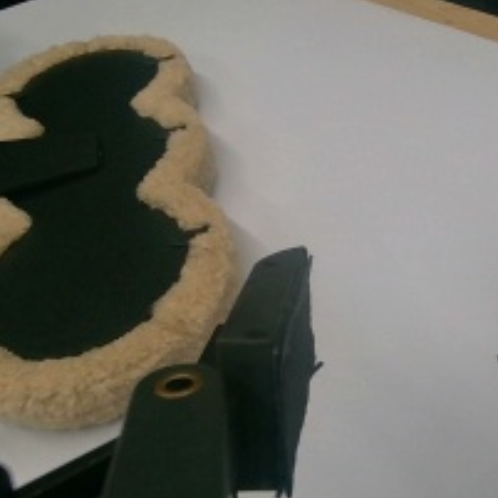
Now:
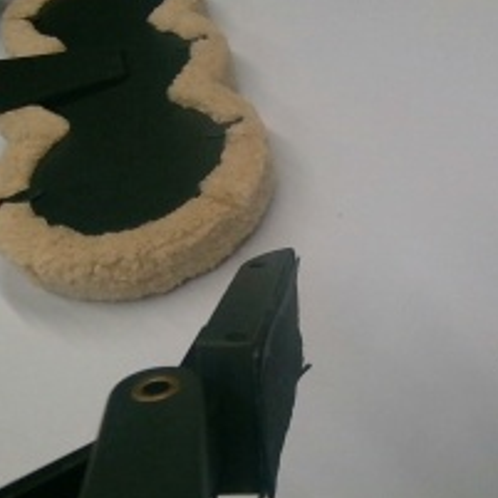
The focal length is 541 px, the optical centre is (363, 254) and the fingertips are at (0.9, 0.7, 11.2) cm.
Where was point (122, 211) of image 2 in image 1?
[67, 333]
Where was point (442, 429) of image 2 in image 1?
out of view
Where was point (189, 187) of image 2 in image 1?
[141, 307]
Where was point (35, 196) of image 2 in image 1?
out of view
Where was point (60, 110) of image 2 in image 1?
[24, 204]
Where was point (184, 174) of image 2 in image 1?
[139, 291]
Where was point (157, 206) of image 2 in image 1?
[104, 330]
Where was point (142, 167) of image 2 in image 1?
[97, 279]
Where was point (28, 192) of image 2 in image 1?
out of view
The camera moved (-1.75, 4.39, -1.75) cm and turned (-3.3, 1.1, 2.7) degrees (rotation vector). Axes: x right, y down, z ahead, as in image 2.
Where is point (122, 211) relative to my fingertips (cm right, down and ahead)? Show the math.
In image 1: (67, 333)
Lens distortion: small
Corrected for the turn = (67, 333) rotated by (3.3, -1.1, -2.7) degrees = (59, 316)
Parallax in y = 316 − 211 = 105 px
Pixels from centre = 316 − 254 = 62 px
Depth = (focal length × move down − pixels from centre × move ahead) / parallax = (541 × 4.39 − 62 × (-1.75)) / 105 = (2374.99 − (-108.5)) / 105 = 2483.49 / 105 = 23.7 cm
Right of the camera = (x − centre x) × depth / focal length = (122 − 363) × 23.7 / 541 = -10.6 cm
Down from the camera = (y − centre y) × depth / focal length = (211 − 254) × 23.7 / 541 = -1.9 cm
From the fingertips = (right, down, depth) − fingertips = (-10.6, -1.9, 23.7) − (0.9, 0.7, 11.2) = (-11.5, -2.6, 12.5) cm
Would closing now pinch that exact spot? no
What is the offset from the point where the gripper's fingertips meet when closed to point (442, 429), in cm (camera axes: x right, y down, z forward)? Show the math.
In image 1: out of view, so can't triangulate
Depth ≈ 19.7 cm
Right of the camera = (x − centre x) × depth / focal length = (442 − 363) × 19.7 / 541 = 2.9 cm
Down from the camera = (y − centre y) × depth / focal length = (429 − 254) × 19.7 / 541 = 6.4 cm
From the fingertips = (right, down, depth) − fingertips = (2.9, 6.4, 19.7) − (0.9, 0.7, 11.2) = (2.0, 5.7, 8.5) cm
Would closing now pinch that exact spot? no
